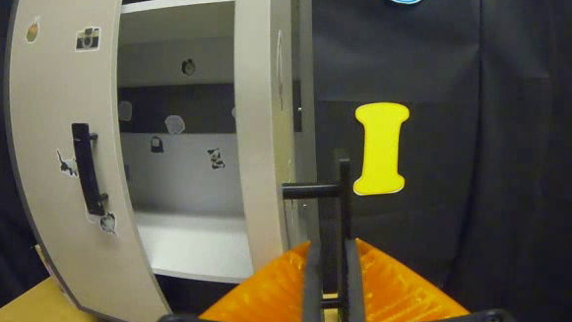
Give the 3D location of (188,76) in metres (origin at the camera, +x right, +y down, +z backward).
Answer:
(-0.204, -0.185, -0.560)

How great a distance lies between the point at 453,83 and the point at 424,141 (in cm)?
18.7

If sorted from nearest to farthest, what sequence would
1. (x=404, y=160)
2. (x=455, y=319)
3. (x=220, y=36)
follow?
(x=455, y=319)
(x=220, y=36)
(x=404, y=160)

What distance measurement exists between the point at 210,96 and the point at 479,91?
0.679m

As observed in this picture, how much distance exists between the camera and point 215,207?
0.648 m

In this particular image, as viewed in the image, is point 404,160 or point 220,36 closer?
point 220,36

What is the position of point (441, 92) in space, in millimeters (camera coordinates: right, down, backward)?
(386, -186, -652)

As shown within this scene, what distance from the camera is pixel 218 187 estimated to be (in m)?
0.633

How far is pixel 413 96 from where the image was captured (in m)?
0.657

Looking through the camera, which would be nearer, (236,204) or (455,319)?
(455,319)

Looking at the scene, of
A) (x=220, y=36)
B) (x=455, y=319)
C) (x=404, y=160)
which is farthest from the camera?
(x=404, y=160)

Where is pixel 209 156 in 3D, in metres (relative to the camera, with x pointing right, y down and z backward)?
(-0.161, -0.008, -0.612)

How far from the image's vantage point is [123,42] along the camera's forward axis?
454mm

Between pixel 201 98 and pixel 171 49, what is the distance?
13.5 centimetres

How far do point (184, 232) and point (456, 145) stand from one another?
70.0 centimetres

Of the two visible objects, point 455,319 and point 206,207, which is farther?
point 206,207

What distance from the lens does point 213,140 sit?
0.602 meters

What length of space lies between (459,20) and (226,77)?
607mm

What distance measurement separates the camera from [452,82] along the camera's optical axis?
64.3 centimetres

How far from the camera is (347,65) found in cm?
63.6

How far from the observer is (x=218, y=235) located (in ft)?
1.830

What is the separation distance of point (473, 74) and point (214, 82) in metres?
0.642

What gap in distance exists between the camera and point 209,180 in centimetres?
62.8
